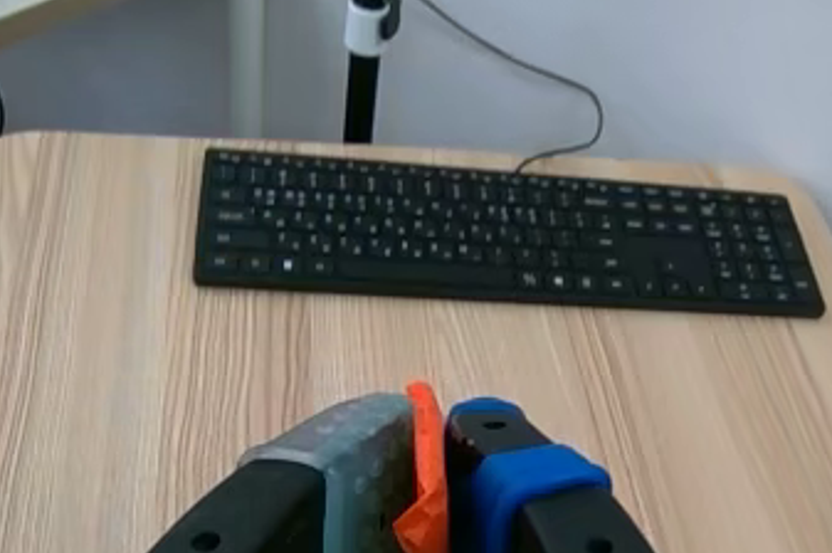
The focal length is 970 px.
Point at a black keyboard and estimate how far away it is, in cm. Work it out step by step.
Pixel: (295, 223)
Endpoints: (201, 216), (802, 250)
Apparent span = sqrt((802 - 201)**2 + (250 - 216)**2) = 602 px
Actual span ~ 40.7 cm
Distance from the camera = focal length * actual span / apparent span = 970 * 40.7 / 602 = 65.6 cm
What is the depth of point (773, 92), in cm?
73.3
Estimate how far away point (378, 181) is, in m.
0.640
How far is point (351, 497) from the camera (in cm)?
10.8
